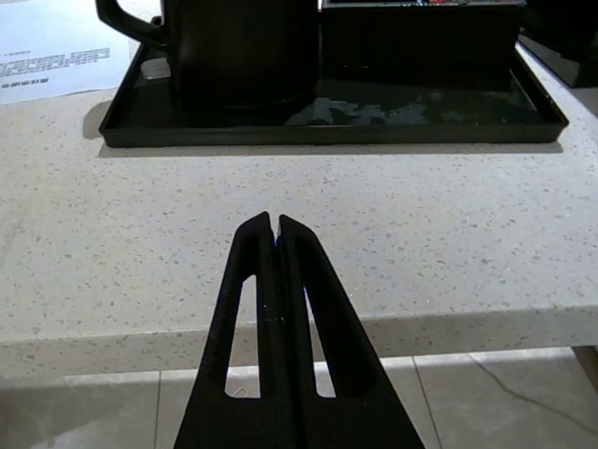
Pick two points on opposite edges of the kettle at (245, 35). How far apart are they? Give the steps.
Physical span: about 16.1 cm
Opposite edges: (125, 35), (318, 35)
Span in pixels = 318 - 125 = 193 px
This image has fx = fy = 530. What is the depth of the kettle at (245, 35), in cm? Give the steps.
Depth = focal length * physical span / span in pixels = 530 * 16.1 / 193 = 44.2 cm
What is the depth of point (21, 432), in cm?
117.7
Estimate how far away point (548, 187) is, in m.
0.359
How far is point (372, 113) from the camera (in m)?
0.437
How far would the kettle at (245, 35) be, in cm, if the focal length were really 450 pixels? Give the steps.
Depth = focal length * physical span / span in pixels = 450 * 16.1 / 193 = 37.5 cm
